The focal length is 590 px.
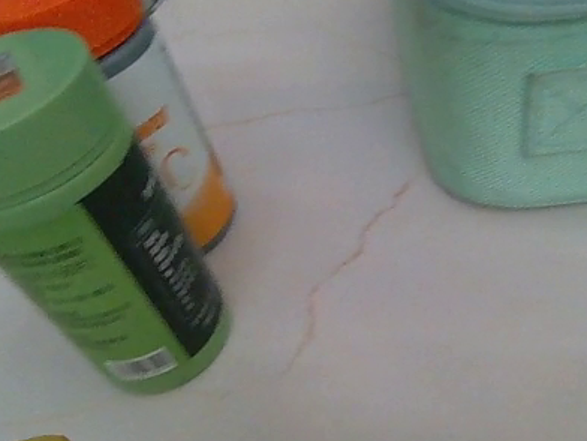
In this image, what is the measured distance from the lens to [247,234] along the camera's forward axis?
25.2cm

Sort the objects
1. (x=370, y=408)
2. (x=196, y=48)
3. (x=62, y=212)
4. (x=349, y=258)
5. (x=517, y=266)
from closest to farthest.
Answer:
(x=62, y=212) → (x=370, y=408) → (x=517, y=266) → (x=349, y=258) → (x=196, y=48)

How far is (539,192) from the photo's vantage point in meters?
0.208

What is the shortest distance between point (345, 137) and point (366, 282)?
9.0 centimetres

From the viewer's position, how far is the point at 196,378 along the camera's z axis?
0.208m

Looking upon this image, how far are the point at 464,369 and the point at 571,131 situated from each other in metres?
0.085

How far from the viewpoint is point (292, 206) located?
0.257m

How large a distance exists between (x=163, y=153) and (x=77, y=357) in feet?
0.275

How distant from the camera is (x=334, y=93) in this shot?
309 mm

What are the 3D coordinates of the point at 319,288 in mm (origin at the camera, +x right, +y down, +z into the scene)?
(10, 26, 221)

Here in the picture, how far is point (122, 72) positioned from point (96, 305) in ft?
0.237

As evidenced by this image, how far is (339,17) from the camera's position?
1.206 feet

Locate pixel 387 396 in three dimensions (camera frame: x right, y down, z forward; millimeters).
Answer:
(30, 56, 183)

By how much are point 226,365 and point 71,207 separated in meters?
0.083

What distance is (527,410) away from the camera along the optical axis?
167mm

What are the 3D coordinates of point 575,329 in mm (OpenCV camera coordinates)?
(92, 35, 180)

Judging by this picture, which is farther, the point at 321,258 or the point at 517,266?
the point at 321,258

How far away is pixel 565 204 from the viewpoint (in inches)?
8.51

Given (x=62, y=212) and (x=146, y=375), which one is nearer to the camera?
(x=62, y=212)

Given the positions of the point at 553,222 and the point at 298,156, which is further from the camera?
the point at 298,156

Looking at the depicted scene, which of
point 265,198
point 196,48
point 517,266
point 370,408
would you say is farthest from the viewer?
point 196,48

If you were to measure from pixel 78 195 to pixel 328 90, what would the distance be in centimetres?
18.6

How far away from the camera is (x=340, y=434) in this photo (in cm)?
17.9
